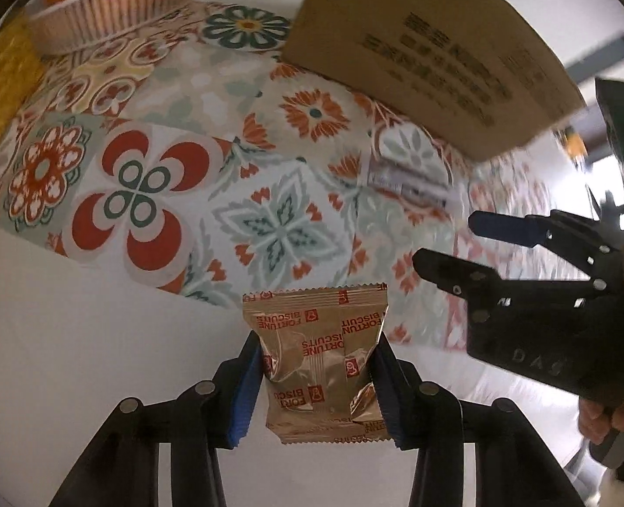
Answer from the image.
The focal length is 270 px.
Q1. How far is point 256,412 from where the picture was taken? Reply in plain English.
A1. Looking through the camera, point 256,412 is about 13.1 centimeters away.

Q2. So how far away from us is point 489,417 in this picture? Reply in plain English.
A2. From the lens, point 489,417 is about 5.8 centimeters away.

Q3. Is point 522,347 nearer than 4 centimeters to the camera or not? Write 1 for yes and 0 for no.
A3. 0

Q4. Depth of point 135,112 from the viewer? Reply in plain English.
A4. Measured from the camera, point 135,112 is 14.0 centimeters away.

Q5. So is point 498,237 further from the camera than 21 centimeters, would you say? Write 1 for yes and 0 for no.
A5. 0

